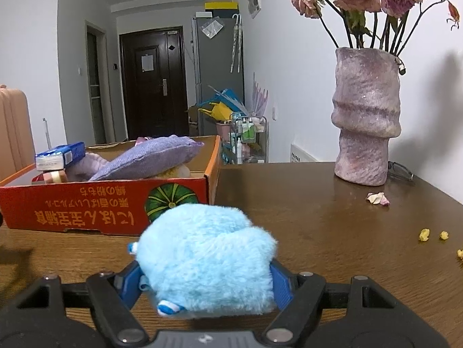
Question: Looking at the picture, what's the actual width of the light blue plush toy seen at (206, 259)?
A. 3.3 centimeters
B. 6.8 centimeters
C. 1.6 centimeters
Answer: B

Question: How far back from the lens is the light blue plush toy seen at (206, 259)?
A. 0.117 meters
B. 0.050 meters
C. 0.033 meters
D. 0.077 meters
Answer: A

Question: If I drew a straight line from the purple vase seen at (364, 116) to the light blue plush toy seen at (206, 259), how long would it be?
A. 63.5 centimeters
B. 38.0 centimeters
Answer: B

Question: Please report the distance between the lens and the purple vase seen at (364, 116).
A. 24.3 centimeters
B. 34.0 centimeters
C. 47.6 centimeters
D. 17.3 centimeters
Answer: B

